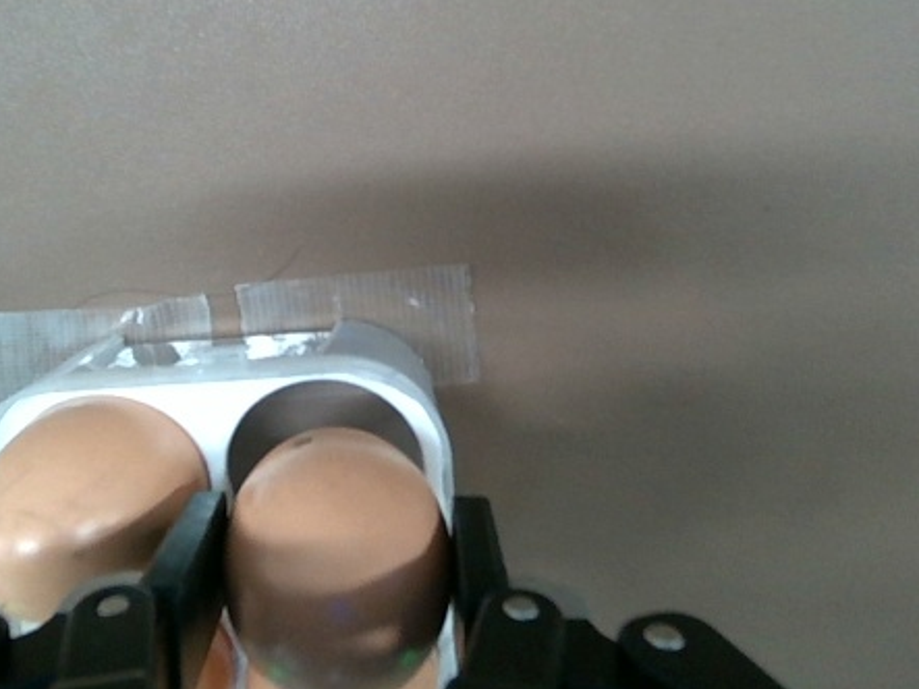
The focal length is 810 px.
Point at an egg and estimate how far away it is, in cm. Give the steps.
Position in the image: (337, 561)
Edge pixels: (227, 566), (449, 566)
Size in the image = 449 - 227 = 222 px
True size ~ 3.8 cm
Distance from the camera = focal length * true size / size in the image = 810 * 3.8 / 222 = 13.9 cm
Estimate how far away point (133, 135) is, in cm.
18.8
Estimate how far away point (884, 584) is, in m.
0.211
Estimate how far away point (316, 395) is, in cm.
16.2
